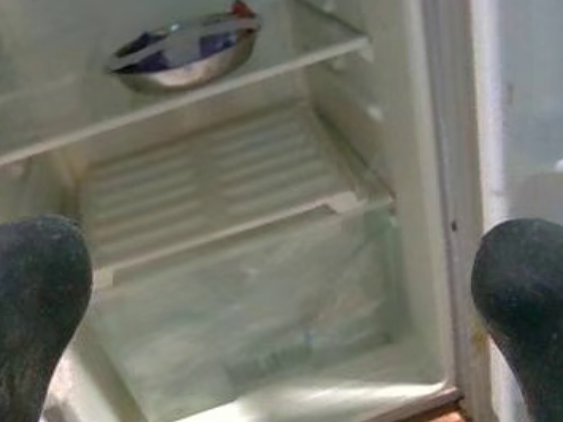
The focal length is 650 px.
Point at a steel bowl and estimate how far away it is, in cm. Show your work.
Pixel: (184, 53)
Endpoints: (118, 79), (260, 27)
Size in the image = √((260 - 118)² + (79 - 27)²) = 151 px
Real size ≈ 14.3 cm
Distance = focal length · real size / size in the image = 650 · 14.3 / 151 = 61.6 cm
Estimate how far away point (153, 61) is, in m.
0.62
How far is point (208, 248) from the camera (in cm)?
68.9
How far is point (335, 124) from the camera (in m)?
0.81
